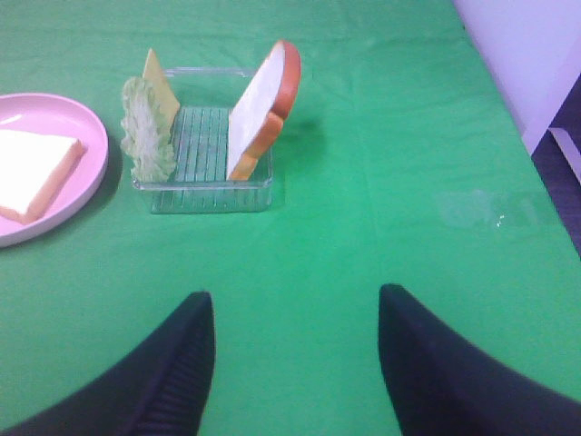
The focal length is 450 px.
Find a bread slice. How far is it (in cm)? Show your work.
Location: (260, 111)
Opposite edges: (227, 167), (299, 54)
Size in the image = sqrt((299 - 227)^2 + (167 - 54)^2) = 134 px
Actual size: about 13.9 cm
Distance from the camera = focal length * actual size / size in the image = 450 * 13.9 / 134 = 46.7 cm
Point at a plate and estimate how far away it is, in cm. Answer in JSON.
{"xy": [49, 113], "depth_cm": 52.9}
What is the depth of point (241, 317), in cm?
38.9
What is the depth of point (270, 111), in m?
0.424
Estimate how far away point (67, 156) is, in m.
0.480
